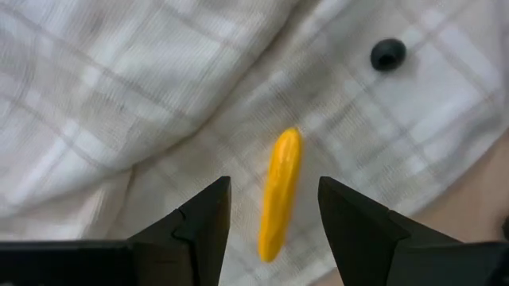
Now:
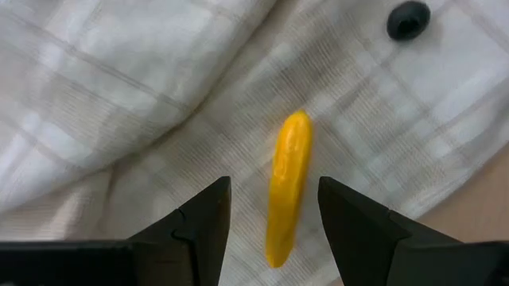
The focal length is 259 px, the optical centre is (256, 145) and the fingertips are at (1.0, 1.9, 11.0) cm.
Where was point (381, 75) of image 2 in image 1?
[365, 99]
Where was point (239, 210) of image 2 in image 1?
[238, 212]
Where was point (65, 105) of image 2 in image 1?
[99, 116]
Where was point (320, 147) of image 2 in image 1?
[309, 159]
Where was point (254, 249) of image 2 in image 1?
[249, 246]
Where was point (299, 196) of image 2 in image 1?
[289, 200]
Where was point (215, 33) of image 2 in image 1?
[222, 61]
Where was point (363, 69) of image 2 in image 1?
[350, 94]
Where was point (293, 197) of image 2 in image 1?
[284, 201]
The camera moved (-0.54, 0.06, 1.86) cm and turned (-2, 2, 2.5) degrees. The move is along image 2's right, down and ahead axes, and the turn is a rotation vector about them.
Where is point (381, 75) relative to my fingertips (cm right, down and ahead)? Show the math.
In image 1: (365, 99)
Lens distortion: small
Without the rotation = (365, 99) rotated by (2, -2, -2.5) degrees = (353, 86)
Shift in x = 353 − 381 = -28 px
Pixels from centre = 353 − 256 = 97 px
Depth = (focal length × move right − pixels from centre × move ahead) ÷ shift = (259 × (-0.54) − 97 × 1.86) ÷ (-28) = (-139.86 − 180.42) ÷ (-28) = -320.28 ÷ (-28) = 11.4 cm
Right of the camera = (x − centre x) × depth ÷ focal length = (381 − 256) × 11.4 ÷ 259 = 5.5 cm
Down from the camera = (y − centre y) × depth ÷ focal length = (75 − 145) × 11.4 ÷ 259 = -3.1 cm
Offset = (right, down, depth) − fingertips = (5.5, -3.1, 11.4) − (1.0, 1.9, 11.0) = (4.5, -5.0, 0.4) cm
Is that point where the fingertips would close? no
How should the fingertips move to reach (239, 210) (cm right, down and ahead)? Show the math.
In image 1: (238, 212)
Lens distortion: small
Without the rotation = (238, 212) rotated by (2, -2, -2.5) degrees = (232, 204)
Shift in x = 232 − 239 = -7 px, too small to triangulate
Depth by eye ≈ 11.8 cm
Right of the camera = (x − centre x) × depth ÷ focal length = (239 − 256) × 11.8 ÷ 259 = -0.8 cm
Down from the camera = (y − centre y) × depth ÷ focal length = (210 − 145) × 11.8 ÷ 259 = 3.0 cm
Offset = (right, down, depth) − fingertips = (-0.8, 3.0, 11.8) − (1.0, 1.9, 11.0) = (-1.8, 1.1, 0.8) cm
Is that point where the fingertips would close? maybe
